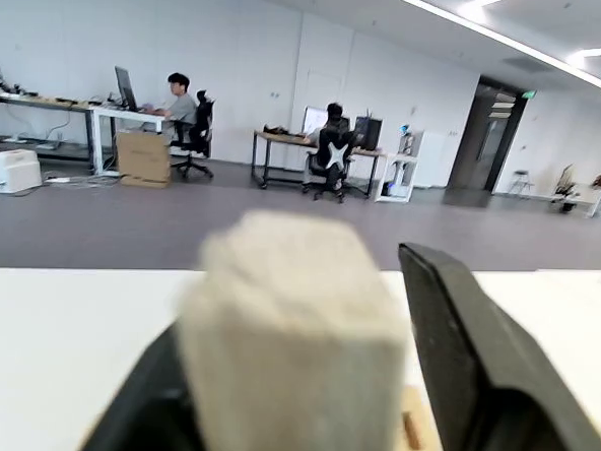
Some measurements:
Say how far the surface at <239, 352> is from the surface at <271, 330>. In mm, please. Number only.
7
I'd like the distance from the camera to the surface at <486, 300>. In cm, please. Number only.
6.2
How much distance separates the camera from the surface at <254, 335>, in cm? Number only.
5.6
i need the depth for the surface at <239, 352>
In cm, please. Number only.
5.6
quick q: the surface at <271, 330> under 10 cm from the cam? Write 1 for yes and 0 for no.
1
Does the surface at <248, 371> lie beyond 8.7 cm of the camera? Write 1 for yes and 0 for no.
0
